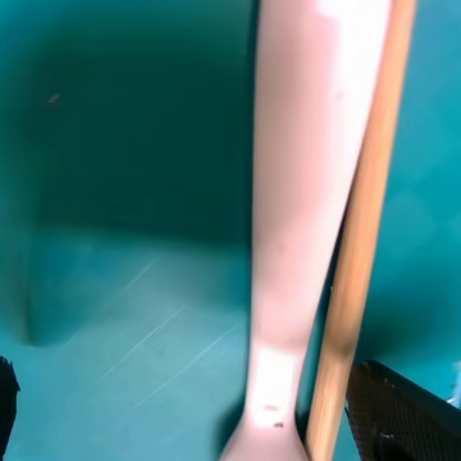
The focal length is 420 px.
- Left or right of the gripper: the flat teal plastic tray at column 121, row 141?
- Left, judging by the image.
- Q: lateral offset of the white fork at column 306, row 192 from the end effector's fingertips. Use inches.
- Maybe 1.0 inches right.
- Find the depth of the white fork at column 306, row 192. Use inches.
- 3.1 inches, roughly.
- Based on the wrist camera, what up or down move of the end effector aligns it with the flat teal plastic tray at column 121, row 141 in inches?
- 2.0 inches up in the tool frame.
